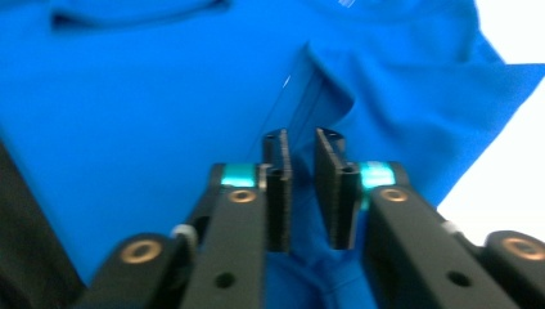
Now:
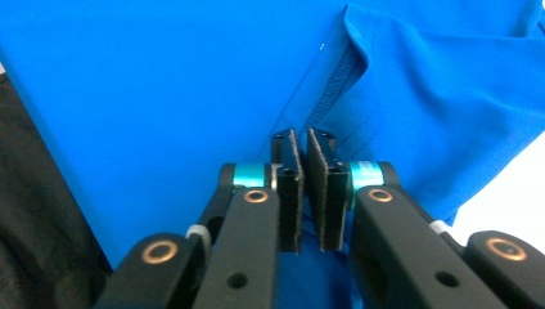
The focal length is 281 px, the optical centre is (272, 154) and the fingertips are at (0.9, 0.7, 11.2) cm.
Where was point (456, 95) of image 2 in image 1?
[410, 118]
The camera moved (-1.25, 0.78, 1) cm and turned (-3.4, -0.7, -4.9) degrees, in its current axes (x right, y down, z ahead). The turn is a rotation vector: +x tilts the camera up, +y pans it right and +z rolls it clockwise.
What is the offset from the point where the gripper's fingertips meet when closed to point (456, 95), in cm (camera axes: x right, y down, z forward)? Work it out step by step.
Same point in image 1: (410, 118)
Lens distortion: small
Without the rotation = (410, 118) rotated by (3.4, 0.7, 4.9) degrees = (419, 113)
Disparity in x = 419 - 456 = -37 px
Pixels from centre = 419 - 272 = 147 px
Depth = (focal length × move right - pixels from centre × move ahead) / disparity = (281 × (-1.25) - 147 × 1) / (-37) = (-351.25 - 147) / (-37) = -498.25 / (-37) = 13.5 cm
Right of the camera ≈ 9.0 cm
Down from the camera ≈ -2.8 cm
Offset = (right, down, depth) - fingertips = (9.0, -2.8, 13.5) - (0.9, 0.7, 11.2) = (8.1, -3.5, 2.3) cm
Between the fingers? no
